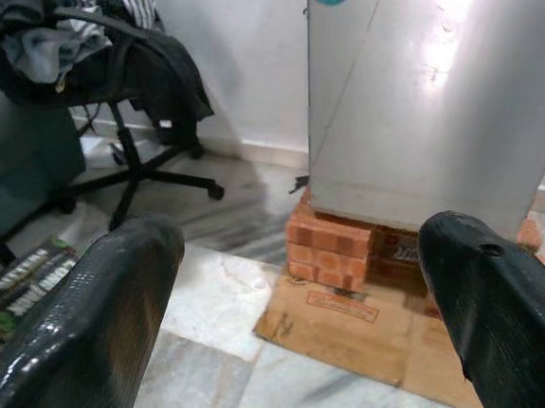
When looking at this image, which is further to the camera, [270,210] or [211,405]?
[270,210]

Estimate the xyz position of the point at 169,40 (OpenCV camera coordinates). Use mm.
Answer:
(-280, -443, 1046)

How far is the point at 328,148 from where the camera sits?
80.2cm

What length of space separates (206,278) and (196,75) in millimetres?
580

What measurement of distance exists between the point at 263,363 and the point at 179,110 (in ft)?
2.204

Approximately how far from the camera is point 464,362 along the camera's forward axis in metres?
0.080

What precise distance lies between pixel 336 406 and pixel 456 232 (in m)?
0.818

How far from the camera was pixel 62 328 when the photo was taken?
0.056m

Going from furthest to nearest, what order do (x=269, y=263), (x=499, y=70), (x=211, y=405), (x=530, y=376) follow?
(x=269, y=263) → (x=211, y=405) → (x=499, y=70) → (x=530, y=376)

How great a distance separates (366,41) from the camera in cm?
64.2

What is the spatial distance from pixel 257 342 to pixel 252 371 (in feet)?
0.236

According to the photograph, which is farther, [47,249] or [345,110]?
[47,249]

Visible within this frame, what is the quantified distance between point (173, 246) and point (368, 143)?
708 millimetres

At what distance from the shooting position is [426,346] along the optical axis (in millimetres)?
862

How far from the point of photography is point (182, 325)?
3.166ft

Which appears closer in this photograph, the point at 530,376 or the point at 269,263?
the point at 530,376

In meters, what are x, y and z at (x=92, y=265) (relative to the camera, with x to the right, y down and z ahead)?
(-0.032, 0.011, 0.068)

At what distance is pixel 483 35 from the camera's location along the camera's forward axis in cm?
57.5

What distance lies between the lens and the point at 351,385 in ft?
2.671

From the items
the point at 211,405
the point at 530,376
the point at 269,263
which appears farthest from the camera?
the point at 269,263

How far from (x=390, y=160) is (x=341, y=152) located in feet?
0.330

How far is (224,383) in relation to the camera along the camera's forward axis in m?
0.841

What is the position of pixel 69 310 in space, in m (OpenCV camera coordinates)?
(-0.031, 0.016, 0.059)
